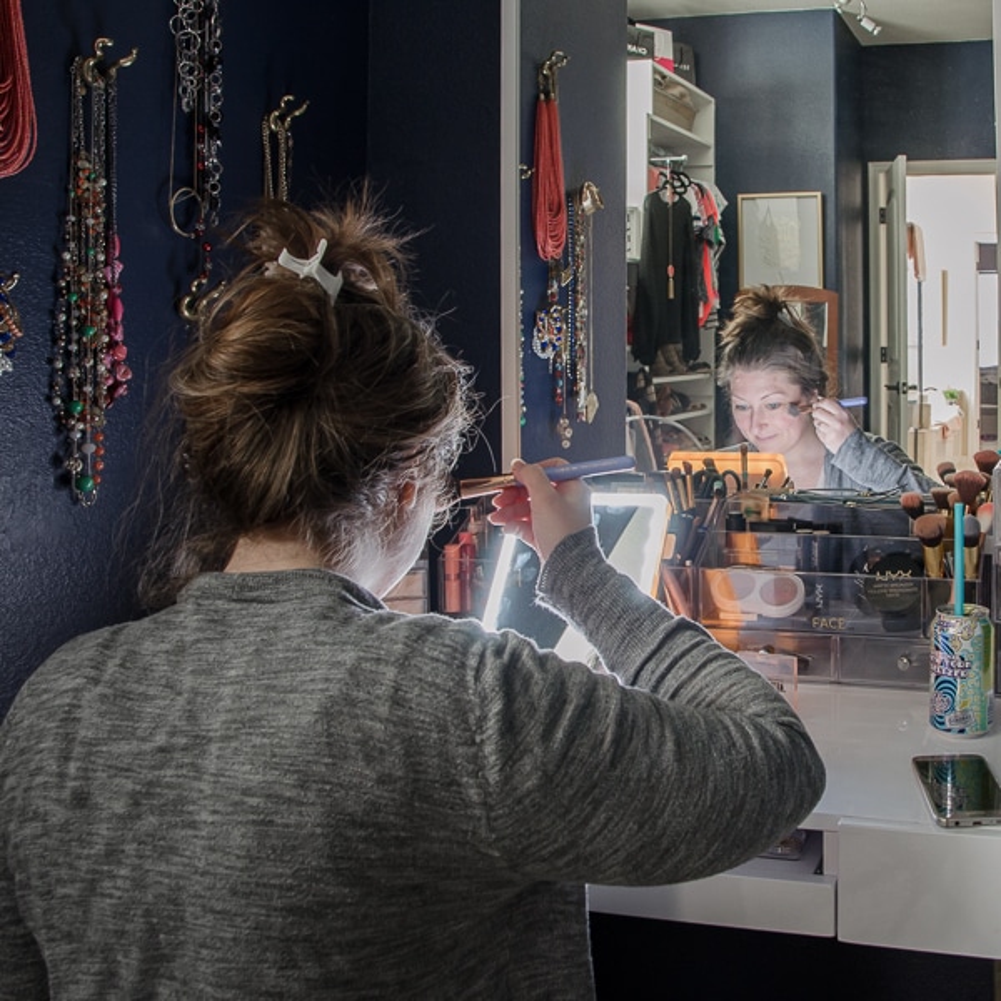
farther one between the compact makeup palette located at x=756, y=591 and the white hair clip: The compact makeup palette
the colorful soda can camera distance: 1.9 metres
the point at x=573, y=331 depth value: 2.3 metres
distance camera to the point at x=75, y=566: 1.9 metres
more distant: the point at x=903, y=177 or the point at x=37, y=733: The point at x=903, y=177
